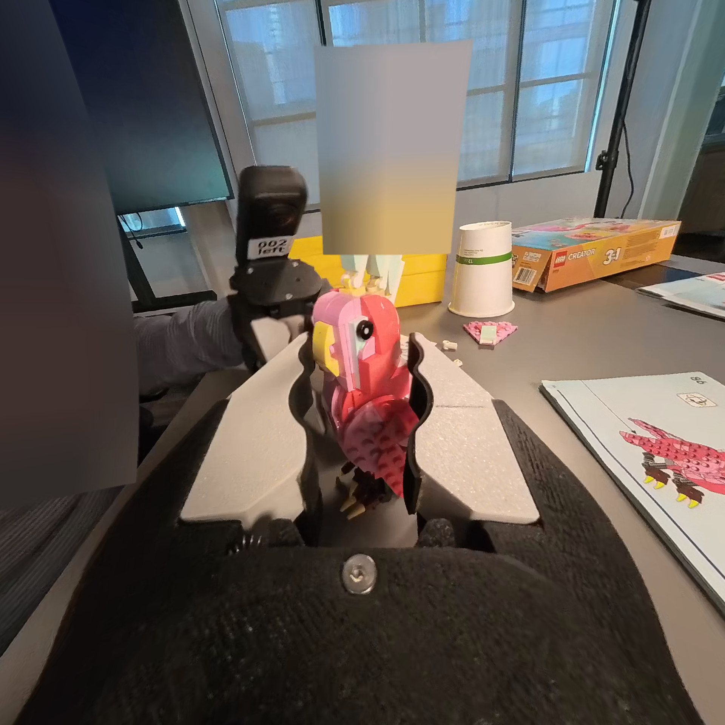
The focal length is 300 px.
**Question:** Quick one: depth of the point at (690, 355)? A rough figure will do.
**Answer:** Approximately 0.28m

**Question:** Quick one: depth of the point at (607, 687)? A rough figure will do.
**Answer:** Approximately 0.04m

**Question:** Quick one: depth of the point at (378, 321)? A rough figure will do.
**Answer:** Approximately 0.12m

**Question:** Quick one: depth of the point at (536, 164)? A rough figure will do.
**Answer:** Approximately 2.81m

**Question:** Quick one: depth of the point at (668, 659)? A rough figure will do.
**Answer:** Approximately 0.04m

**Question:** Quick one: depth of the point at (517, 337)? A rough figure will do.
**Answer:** Approximately 0.35m

